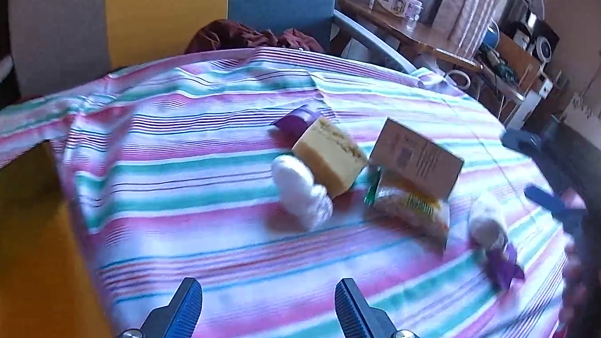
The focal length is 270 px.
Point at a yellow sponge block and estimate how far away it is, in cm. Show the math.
Position in the image: (331, 154)
Endpoints: (306, 130), (354, 181)
Size in pixels = √((354 - 306)² + (181 - 130)²) = 70 px
Real size ≈ 6.5 cm
Depth = focal length × real size / size in pixels = 270 × 6.5 / 70 = 25.1 cm
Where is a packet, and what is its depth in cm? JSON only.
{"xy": [393, 195], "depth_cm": 25.0}
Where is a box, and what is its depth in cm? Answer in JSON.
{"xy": [401, 150], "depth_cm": 25.0}
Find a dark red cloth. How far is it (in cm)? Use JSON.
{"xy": [223, 34], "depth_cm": 50.8}
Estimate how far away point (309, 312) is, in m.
0.194
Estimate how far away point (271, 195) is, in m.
0.254
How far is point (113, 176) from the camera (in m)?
0.232
